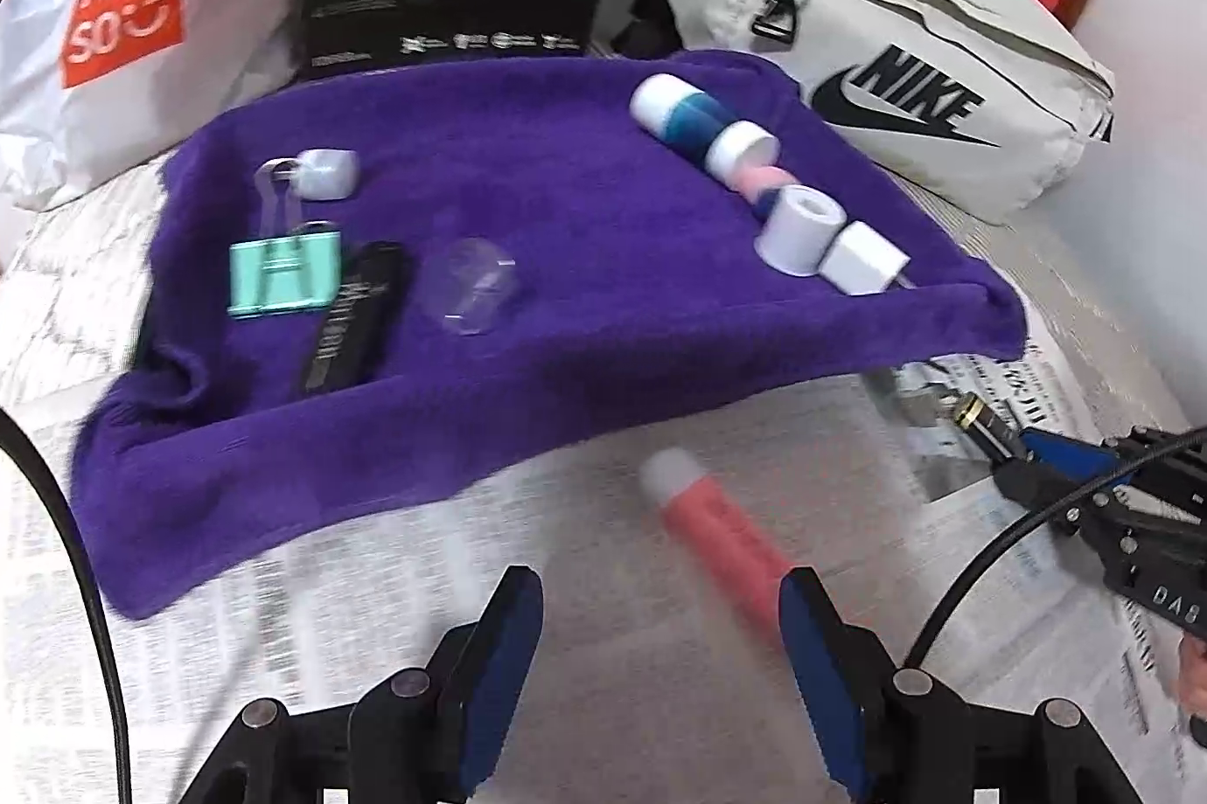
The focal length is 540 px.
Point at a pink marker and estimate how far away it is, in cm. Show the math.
Location: (714, 526)
Edges: (701, 566), (750, 519)
Size in the image = √((750 − 701)² + (566 − 519)²) = 68 px
True size ≈ 1.9 cm
Depth = focal length × true size / size in the image = 540 × 1.9 / 68 = 15.1 cm
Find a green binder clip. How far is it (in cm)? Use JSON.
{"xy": [283, 270], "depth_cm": 14.4}
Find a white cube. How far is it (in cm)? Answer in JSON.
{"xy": [862, 259], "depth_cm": 20.8}
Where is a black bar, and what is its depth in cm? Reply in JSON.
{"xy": [351, 329], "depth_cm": 14.1}
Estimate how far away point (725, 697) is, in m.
0.13
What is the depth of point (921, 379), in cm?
21.9
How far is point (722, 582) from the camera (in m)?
0.15
